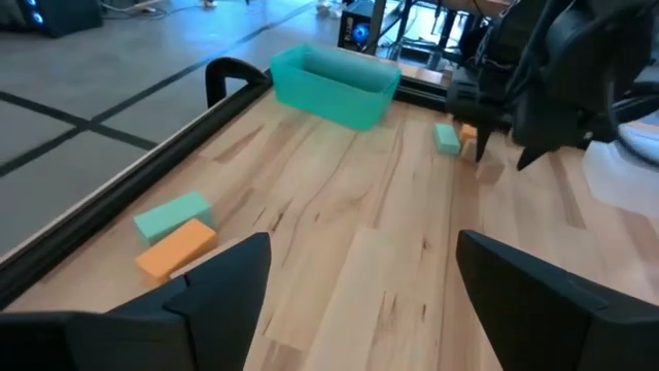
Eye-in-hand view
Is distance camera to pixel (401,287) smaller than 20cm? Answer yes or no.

no

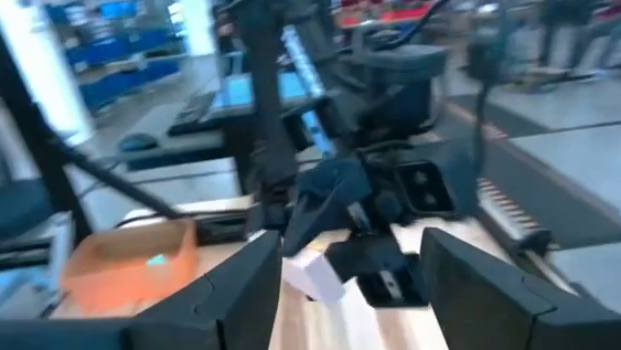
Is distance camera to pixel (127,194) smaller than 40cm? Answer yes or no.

no

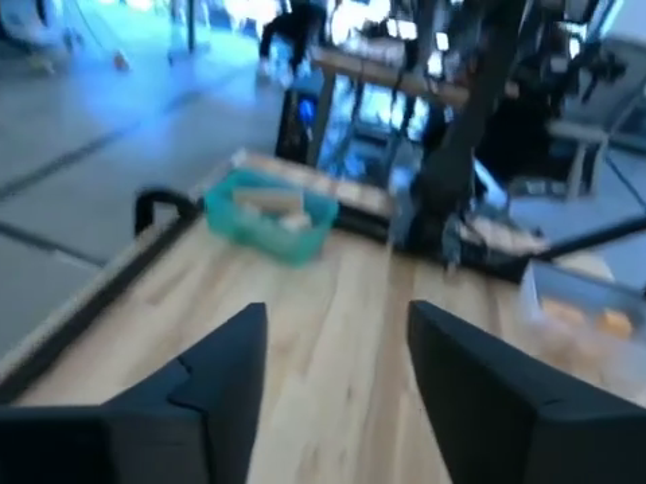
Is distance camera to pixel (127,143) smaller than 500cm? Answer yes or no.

yes

